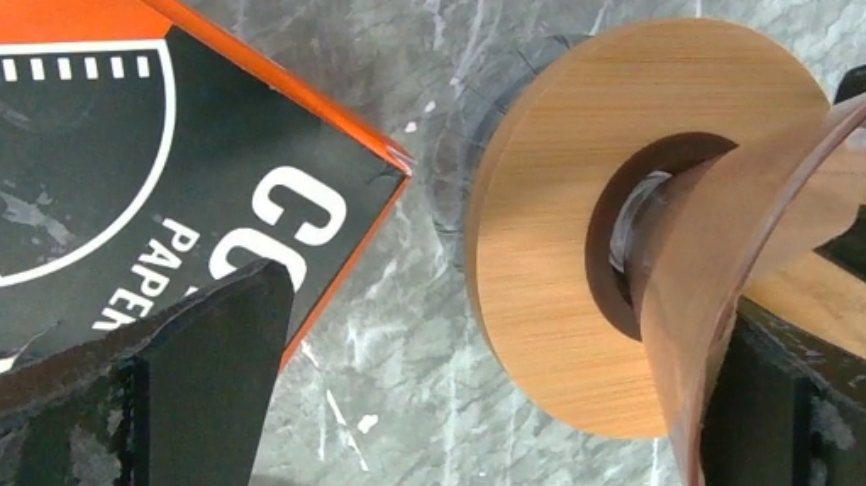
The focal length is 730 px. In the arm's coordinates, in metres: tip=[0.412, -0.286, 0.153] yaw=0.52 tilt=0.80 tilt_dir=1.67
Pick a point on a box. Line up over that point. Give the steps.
Box: pixel (61, 151)
Spot straight below the gripper: (384, 203)
Error right in the picture ≈ -0.084 m
Error up in the picture ≈ 0.020 m
Picture right, in the arm's axes = (cos(yaw), sin(yaw)) = (cos(0.52), sin(0.52)) = (0.868, 0.497)
Picture up, in the arm's axes = (-sin(yaw), cos(yaw)) = (-0.497, 0.868)
Move = error right × picture right + error up × picture up = -0.084 × (0.868, 0.497) + 0.020 × (-0.497, 0.868) = (-0.083, -0.024) m
New position = tip + move = (0.412, -0.286) + (-0.083, -0.024) = (0.329, -0.310) m
Length of the move = √((-0.083)² + (-0.024)²) = 0.086 m
Lined up before the move (within 0.02 m)? 0.086 ≥ 0.02, so no
